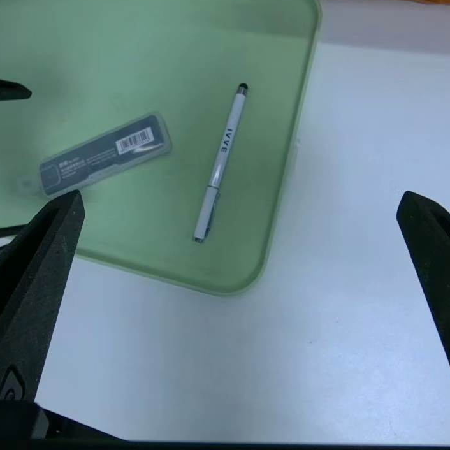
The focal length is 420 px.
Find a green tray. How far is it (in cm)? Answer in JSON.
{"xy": [119, 55], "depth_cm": 38.8}
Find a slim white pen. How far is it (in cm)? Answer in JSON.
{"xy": [213, 190], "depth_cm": 34.9}
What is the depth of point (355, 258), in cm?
32.3
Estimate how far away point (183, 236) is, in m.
0.36
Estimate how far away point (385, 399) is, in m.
0.31
